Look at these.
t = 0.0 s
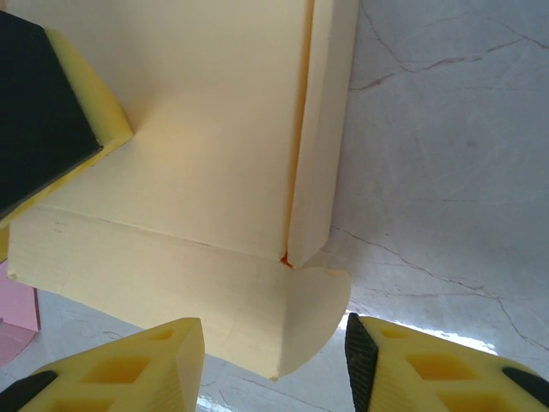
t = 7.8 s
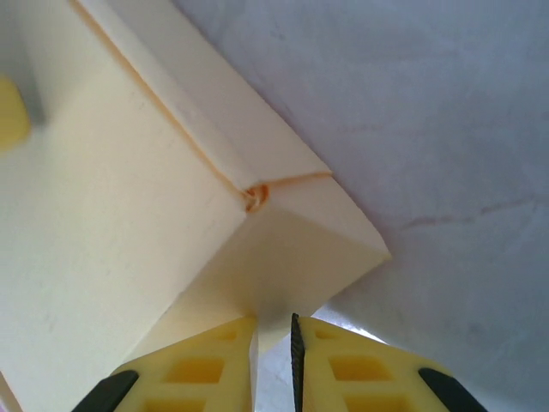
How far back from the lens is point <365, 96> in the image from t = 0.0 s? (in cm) 12.8
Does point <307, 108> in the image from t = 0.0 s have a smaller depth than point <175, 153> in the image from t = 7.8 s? no
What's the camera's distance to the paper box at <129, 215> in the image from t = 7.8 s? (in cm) 8.3
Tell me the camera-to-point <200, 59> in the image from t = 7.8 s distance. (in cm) 9.4
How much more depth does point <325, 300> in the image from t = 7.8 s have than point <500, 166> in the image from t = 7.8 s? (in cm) 2.1
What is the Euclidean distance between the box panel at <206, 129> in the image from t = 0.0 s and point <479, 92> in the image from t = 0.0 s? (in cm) 9.2
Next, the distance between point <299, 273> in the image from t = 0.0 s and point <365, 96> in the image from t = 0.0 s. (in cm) 7.2
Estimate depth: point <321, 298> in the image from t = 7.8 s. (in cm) 9.5
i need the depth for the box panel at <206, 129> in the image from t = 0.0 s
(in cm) 10.9
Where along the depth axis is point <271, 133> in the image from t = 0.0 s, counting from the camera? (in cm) 10.0
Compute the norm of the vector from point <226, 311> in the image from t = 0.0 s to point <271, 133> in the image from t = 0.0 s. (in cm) 6.0
